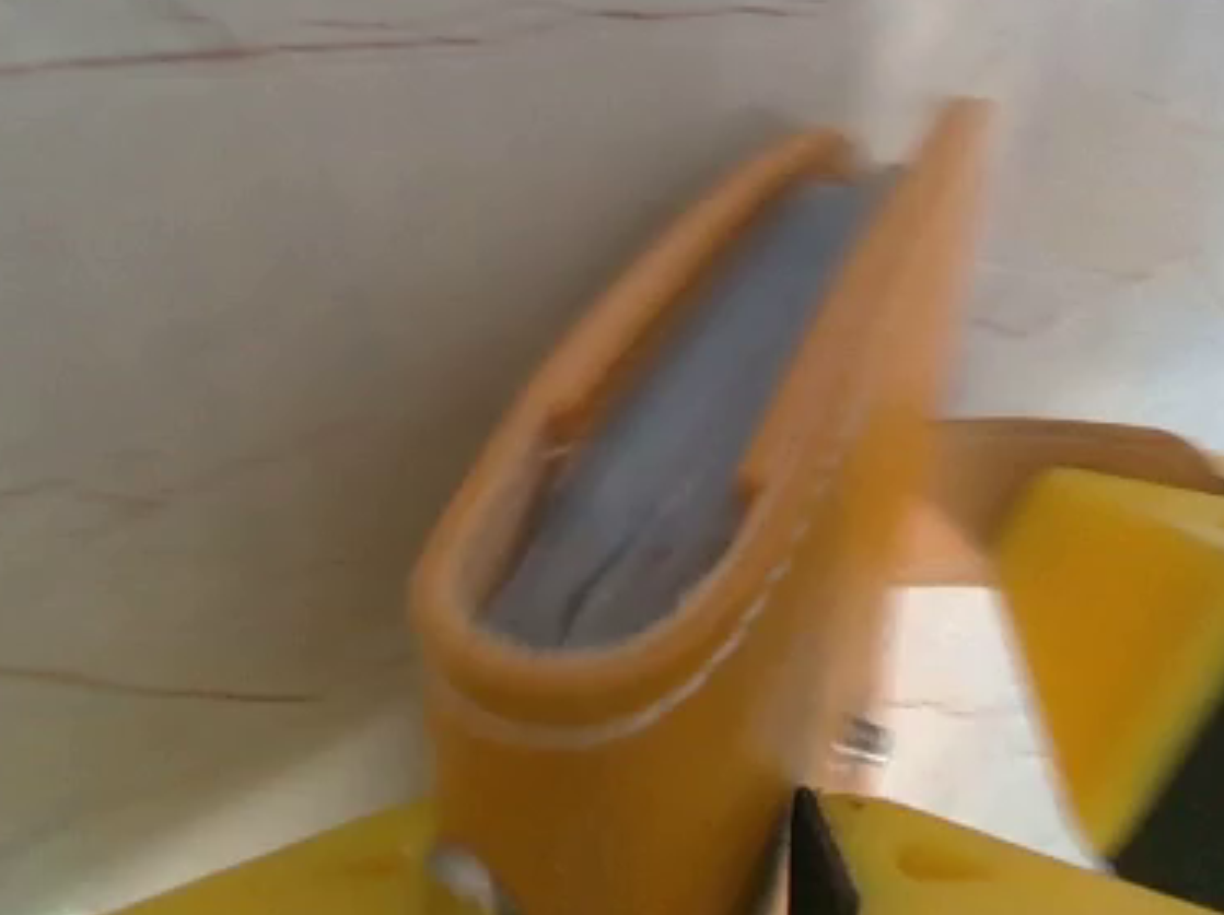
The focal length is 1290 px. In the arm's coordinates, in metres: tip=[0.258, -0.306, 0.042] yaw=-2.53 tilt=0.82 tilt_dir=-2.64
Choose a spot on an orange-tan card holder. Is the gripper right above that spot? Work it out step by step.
Orange-tan card holder: at (694, 572)
Spot straight below the gripper: (651, 862)
Offset right in the picture ≈ 0.000 m
Offset up in the picture ≈ 0.029 m
Picture right, in the arm's axes = (cos(yaw), sin(yaw)) = (cos(-2.53), sin(-2.53)) = (-0.819, -0.574)
Picture up, in the arm's axes = (-sin(yaw), cos(yaw)) = (0.574, -0.819)
Move = offset right × picture right + offset up × picture up = 0.000 × (-0.819, -0.574) + 0.029 × (0.574, -0.819) = (0.017, -0.024) m
Goal = tip + move = (0.258, -0.306) + (0.017, -0.024) = (0.275, -0.330) m
Length of the move = √(0.017² + (-0.024)²) = 0.029 m
Lined up (within 0.02 m)? 0.029 ≥ 0.02, so no
